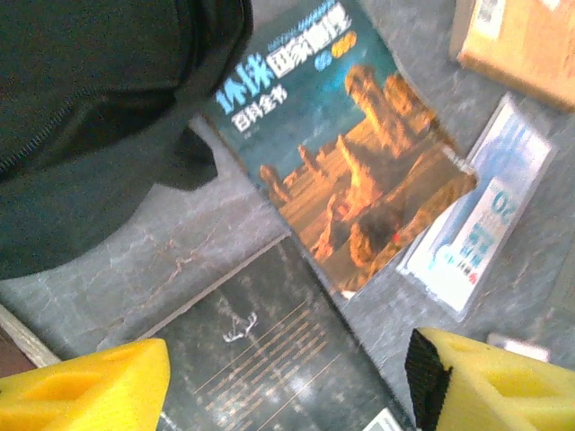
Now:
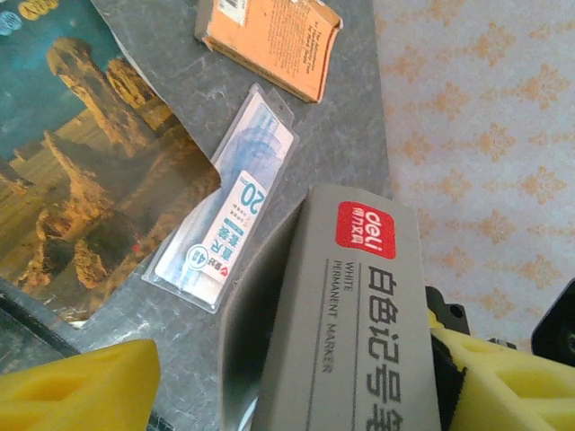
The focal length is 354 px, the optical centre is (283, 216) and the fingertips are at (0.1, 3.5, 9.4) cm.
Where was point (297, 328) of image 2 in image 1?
out of view
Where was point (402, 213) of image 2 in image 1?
out of view
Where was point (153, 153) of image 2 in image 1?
[414, 155]
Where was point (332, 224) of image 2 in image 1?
out of view
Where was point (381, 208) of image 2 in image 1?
out of view
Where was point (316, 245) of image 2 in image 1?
out of view
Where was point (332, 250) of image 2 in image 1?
out of view
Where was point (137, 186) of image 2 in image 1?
[400, 182]
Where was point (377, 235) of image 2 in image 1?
out of view
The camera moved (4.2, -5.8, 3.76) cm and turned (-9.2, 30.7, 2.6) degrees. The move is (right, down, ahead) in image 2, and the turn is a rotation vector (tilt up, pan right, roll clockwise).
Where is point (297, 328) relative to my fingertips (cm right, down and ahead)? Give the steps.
In image 1: out of view, so can't triangulate
Depth ≈ 7.3 cm
Right of the camera = (x - centre x) · depth / focal length = (297 - 283) · 7.3 / 354 = 0.3 cm
Down from the camera = (y - centre y) · depth / focal length = (328 - 216) · 7.3 / 354 = 2.3 cm
From the fingertips = (right, down, depth) - fingertips = (0.3, 2.3, 7.3) - (0.1, 3.5, 9.4) = (0.2, -1.2, -2.1) cm
Between the fingers? no
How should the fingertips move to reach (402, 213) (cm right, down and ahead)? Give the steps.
In image 1: out of view, so can't triangulate
Depth ≈ 10.2 cm
Right of the camera = (x - centre x) · depth / focal length = (402 - 283) · 10.2 / 354 = 3.4 cm
Down from the camera = (y - centre y) · depth / focal length = (213 - 216) · 10.2 / 354 = -0.1 cm
From the fingertips = (right, down, depth) - fingertips = (3.4, -0.1, 10.2) - (0.1, 3.5, 9.4) = (3.3, -3.6, 0.8) cm
Between the fingers? no
